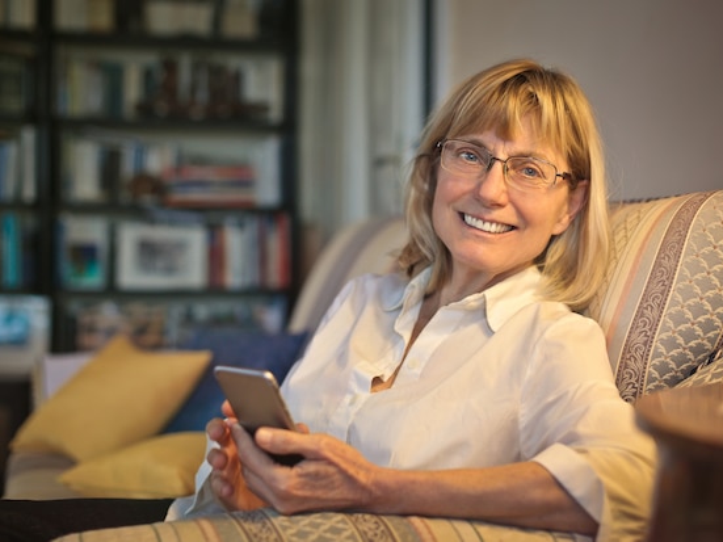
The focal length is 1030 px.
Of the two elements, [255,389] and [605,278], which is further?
[605,278]

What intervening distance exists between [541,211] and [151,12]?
10.6 ft

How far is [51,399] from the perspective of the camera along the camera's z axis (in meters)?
2.55

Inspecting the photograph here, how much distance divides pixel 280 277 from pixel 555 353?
3.18m

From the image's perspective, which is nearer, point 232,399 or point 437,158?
point 232,399

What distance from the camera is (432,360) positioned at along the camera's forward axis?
142 centimetres

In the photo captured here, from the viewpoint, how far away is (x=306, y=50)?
488 centimetres

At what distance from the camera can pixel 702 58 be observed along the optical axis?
1.57 m

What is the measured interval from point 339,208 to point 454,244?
2904 millimetres

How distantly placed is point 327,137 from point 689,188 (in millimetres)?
3121

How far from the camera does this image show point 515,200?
4.77ft

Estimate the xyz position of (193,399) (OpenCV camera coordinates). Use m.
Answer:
(-0.39, 0.30, 2.40)

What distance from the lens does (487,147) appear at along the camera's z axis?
1460mm

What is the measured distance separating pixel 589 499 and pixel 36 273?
3.53 m

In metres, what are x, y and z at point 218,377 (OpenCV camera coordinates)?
(-0.17, 0.13, 1.22)

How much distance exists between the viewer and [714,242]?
4.21 ft

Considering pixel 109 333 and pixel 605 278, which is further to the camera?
pixel 109 333

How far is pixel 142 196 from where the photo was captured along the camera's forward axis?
4.28m

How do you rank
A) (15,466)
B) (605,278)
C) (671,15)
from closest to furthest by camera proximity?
1. (605,278)
2. (671,15)
3. (15,466)

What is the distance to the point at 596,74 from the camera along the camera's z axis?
2010 mm

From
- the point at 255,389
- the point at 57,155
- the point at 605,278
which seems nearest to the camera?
the point at 255,389

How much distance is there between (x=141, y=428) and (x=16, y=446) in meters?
0.40

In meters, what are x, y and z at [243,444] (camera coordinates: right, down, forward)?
(-0.14, 0.20, 1.22)
